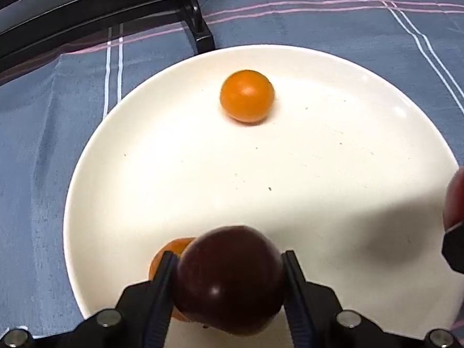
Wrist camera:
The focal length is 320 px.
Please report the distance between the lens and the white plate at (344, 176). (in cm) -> about 20.8 cm
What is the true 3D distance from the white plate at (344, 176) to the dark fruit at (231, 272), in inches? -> about 5.6 in
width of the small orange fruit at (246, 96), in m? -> about 0.037 m
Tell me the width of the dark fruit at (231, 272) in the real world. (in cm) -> about 3.6 cm
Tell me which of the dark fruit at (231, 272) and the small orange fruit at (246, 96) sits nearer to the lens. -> the dark fruit
